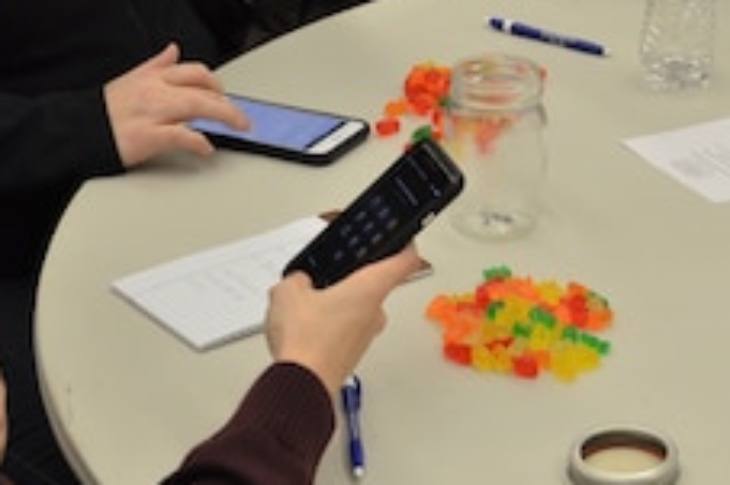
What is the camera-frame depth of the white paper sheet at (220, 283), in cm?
135.7
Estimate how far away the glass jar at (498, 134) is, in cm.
153.6
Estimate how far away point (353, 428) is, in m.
1.167
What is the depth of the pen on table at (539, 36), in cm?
184.3
